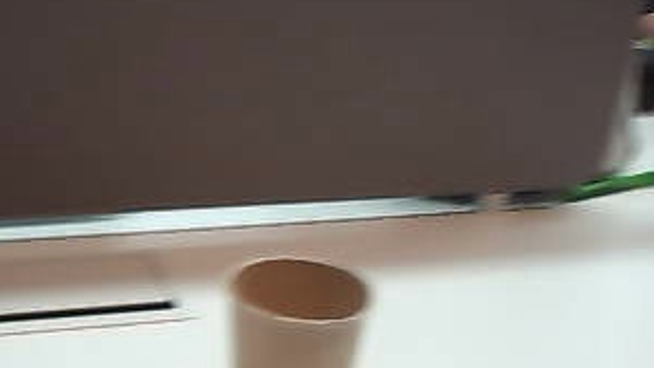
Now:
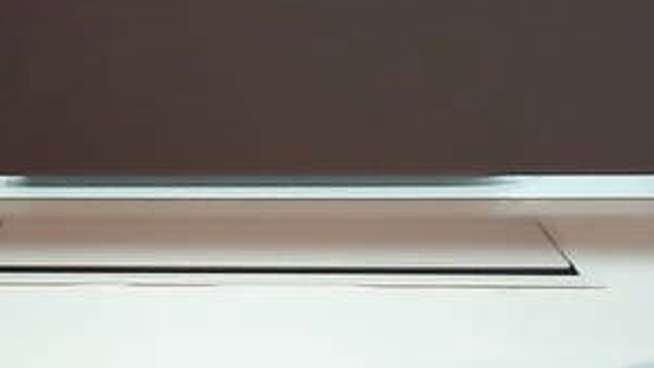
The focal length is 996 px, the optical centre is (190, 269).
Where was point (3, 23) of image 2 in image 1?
out of view
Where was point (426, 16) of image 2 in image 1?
[28, 71]
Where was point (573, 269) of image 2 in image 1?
[170, 303]
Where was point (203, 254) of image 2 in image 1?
out of view
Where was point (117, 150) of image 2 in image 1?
out of view
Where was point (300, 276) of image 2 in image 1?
out of view
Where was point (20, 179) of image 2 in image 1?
out of view
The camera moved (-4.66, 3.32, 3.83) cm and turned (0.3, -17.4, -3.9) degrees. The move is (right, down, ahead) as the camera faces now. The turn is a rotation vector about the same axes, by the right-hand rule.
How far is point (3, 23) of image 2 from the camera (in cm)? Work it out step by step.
Same point in image 1: out of view, so can't triangulate
Depth ≈ 68.6 cm
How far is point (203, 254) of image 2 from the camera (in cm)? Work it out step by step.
Same point in image 1: out of view, so can't triangulate
Depth ≈ 64.4 cm
